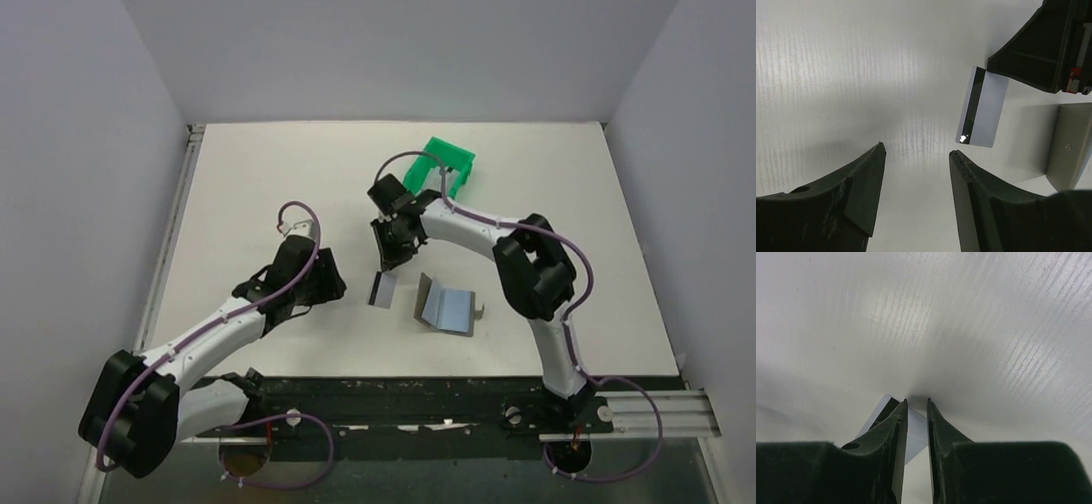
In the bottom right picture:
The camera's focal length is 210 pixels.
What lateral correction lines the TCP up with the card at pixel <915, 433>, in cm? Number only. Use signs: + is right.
-0.2

